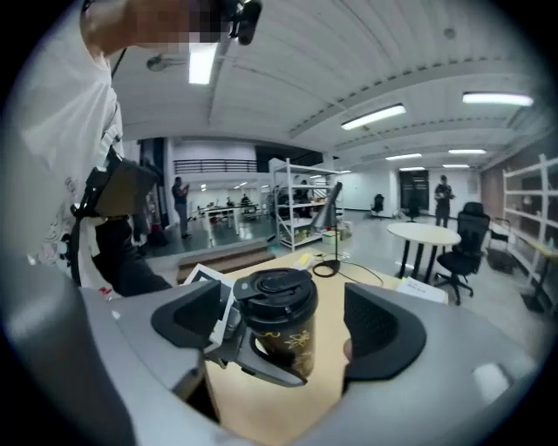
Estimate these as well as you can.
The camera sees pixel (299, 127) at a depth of 2501 mm.
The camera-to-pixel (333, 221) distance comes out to 636 mm.
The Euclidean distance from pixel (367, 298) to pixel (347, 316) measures 30 mm.
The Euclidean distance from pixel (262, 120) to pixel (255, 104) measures 511 mm.
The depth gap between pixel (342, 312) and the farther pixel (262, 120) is 1710 mm.
